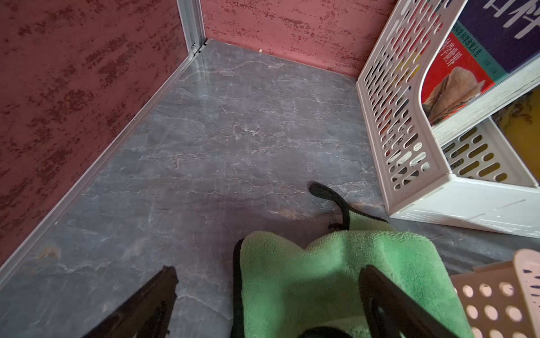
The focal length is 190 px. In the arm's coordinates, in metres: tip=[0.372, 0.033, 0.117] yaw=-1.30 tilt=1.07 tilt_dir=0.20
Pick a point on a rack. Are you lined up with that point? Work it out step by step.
Rack: pixel (473, 201)
Spot straight below the gripper: (257, 286)
Gap right in the image ≈ 0.209 m
Gap up in the image ≈ 0.065 m
Image right, in the arm's axes = (cos(yaw), sin(yaw)) = (cos(-1.30), sin(-1.30)) = (0.267, -0.964)
Image up, in the arm's axes = (-sin(yaw), cos(yaw)) = (0.964, 0.267)
Move = gap right * image right + gap up * image up = 0.209 * (0.267, -0.964) + 0.065 * (0.964, 0.267) = (0.118, -0.184) m
New position = tip + move = (0.372, 0.033) + (0.118, -0.184) = (0.490, -0.151) m
Length of the move = sqrt(0.118^2 + (-0.184)^2) = 0.219 m
Lined up (within 0.02 m)? 0.219 >= 0.02, so no
